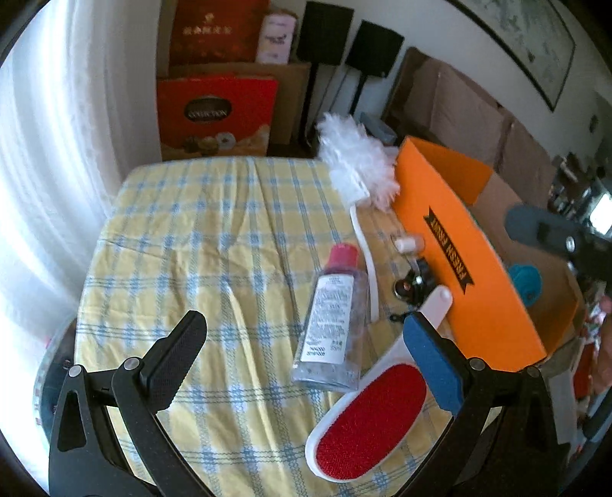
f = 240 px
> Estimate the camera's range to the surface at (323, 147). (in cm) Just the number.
33.0
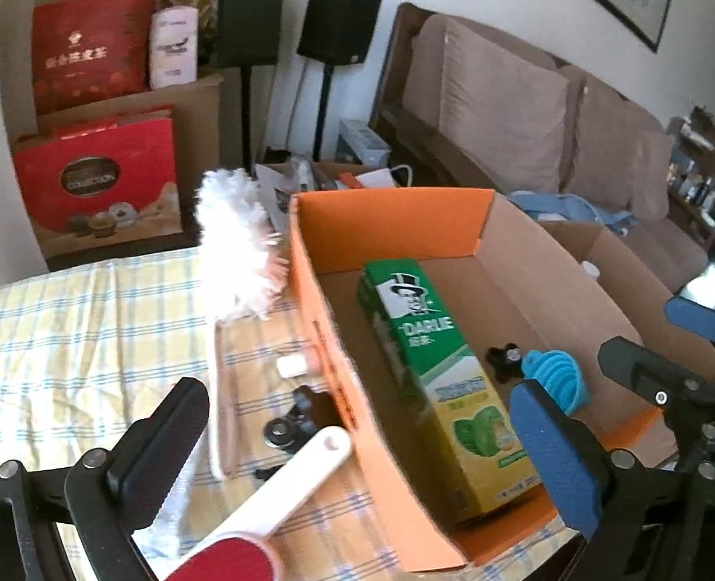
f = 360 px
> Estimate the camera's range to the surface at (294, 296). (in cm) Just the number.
33.6
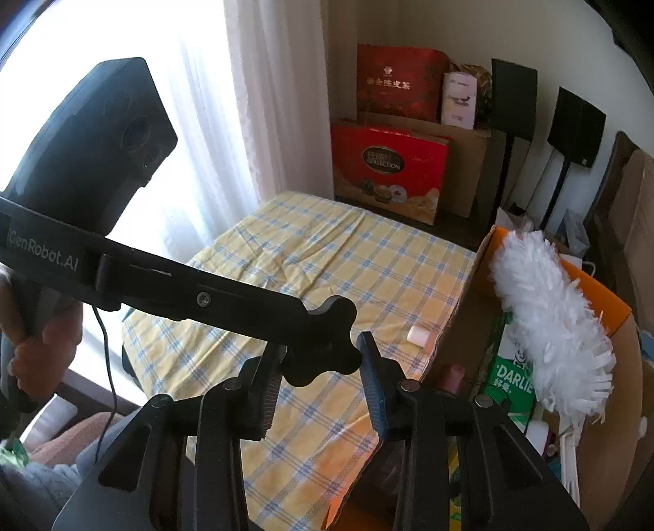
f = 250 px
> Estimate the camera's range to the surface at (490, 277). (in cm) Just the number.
21.8
